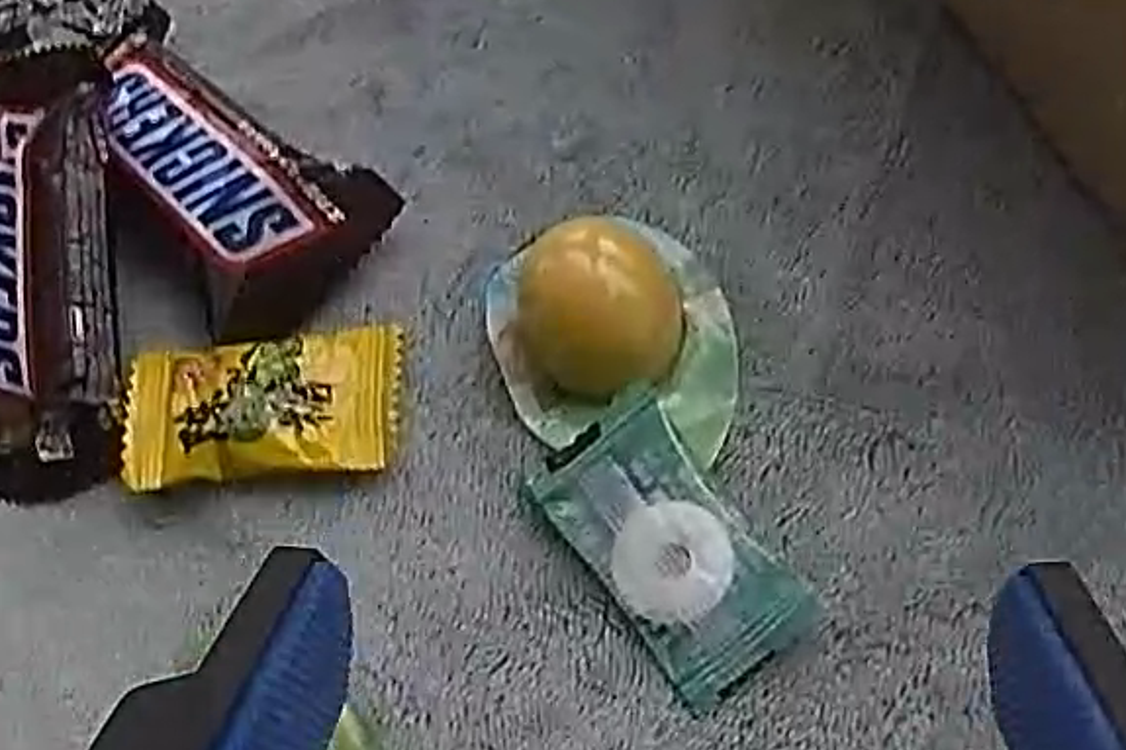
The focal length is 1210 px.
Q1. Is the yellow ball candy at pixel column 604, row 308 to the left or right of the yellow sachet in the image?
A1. right

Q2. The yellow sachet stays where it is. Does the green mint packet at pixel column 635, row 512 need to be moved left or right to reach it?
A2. left

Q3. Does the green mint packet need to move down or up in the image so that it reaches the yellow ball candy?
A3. up

